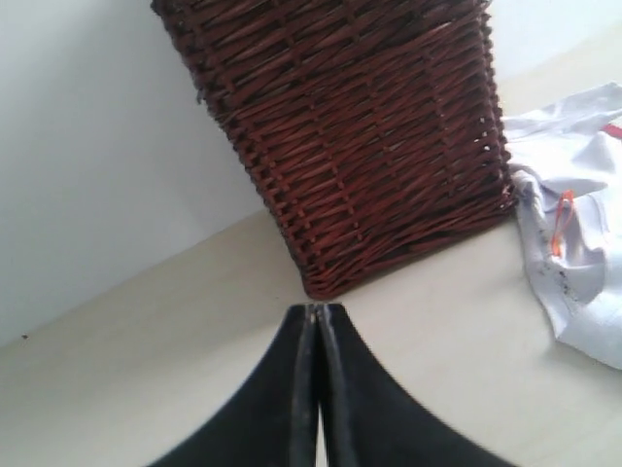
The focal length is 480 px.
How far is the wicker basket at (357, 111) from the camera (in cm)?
38.4
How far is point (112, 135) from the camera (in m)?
0.605
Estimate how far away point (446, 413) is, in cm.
32.0
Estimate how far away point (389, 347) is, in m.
0.388
